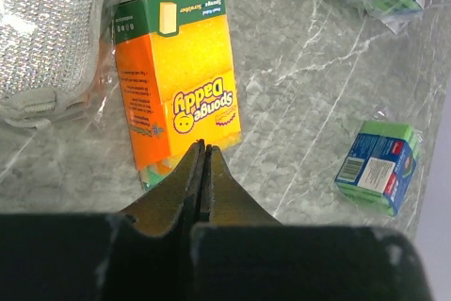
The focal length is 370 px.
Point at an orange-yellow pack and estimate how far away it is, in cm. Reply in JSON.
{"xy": [171, 38], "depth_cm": 26.1}
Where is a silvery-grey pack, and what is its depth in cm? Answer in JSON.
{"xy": [12, 12], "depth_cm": 20.4}
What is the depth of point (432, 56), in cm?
73.8
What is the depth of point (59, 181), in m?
0.284
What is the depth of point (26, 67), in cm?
21.1
